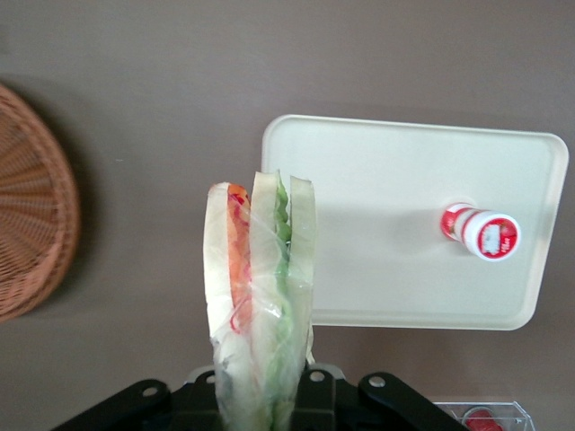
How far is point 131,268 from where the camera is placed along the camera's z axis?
44.2 cm

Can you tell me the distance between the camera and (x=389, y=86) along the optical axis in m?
0.410

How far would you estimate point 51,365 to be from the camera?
466 mm

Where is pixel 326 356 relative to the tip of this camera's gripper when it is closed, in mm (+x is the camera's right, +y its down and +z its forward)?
(63, 135, 318)

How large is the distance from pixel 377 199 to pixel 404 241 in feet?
0.220

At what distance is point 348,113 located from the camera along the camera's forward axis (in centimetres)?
41.4

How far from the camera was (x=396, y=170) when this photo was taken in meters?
0.429

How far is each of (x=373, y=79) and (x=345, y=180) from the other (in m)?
0.122

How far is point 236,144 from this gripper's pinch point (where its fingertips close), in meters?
0.295

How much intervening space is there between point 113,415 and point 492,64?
489mm

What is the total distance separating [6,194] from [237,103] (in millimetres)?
288

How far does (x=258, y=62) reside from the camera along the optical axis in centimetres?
39.8

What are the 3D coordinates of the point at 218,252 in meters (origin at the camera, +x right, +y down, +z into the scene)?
(-0.030, 0.013, 0.145)

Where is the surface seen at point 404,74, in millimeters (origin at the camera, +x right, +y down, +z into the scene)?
(135, -171, 408)

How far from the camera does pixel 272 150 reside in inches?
16.38

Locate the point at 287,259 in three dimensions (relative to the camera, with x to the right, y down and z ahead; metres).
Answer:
(-0.001, 0.016, 0.146)

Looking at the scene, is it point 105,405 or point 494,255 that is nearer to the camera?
point 105,405

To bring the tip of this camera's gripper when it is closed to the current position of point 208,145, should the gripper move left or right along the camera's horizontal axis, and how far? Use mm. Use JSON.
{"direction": "left", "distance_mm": 85}

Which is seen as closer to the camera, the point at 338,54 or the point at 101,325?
the point at 338,54

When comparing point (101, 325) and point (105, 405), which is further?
point (101, 325)

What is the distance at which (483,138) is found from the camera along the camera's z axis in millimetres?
425

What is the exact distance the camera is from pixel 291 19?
0.390m

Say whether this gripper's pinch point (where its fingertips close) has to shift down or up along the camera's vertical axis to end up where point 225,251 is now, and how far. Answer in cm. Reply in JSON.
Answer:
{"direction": "up", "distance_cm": 4.0}

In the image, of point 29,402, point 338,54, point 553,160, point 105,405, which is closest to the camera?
point 105,405

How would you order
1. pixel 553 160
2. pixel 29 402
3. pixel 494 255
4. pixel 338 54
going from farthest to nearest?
pixel 29 402
pixel 553 160
pixel 338 54
pixel 494 255

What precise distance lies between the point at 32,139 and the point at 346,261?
37.2 centimetres

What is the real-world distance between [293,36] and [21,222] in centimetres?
38.5
